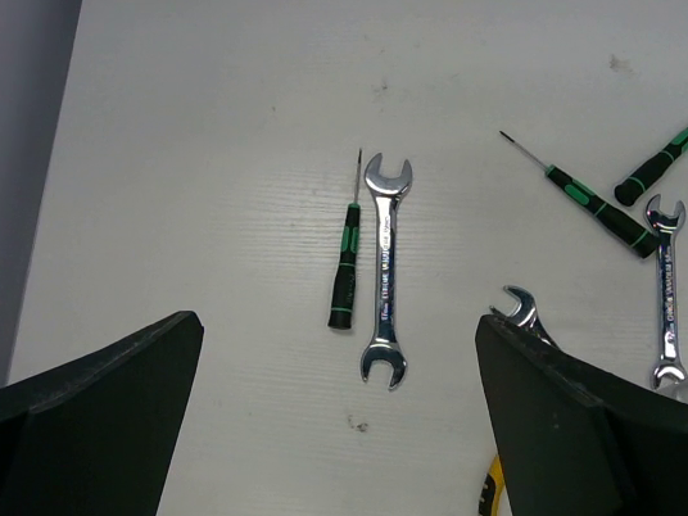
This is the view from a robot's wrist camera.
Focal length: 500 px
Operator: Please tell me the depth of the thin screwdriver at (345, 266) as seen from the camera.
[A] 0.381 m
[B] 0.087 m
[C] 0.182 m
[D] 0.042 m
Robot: [A] 0.381 m
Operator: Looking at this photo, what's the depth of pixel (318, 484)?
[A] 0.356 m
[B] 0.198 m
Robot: [A] 0.356 m
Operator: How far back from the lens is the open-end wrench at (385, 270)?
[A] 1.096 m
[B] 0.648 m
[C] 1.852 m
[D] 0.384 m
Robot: [D] 0.384 m
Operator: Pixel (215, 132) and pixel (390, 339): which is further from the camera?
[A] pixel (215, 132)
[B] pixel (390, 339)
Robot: [A] pixel (215, 132)
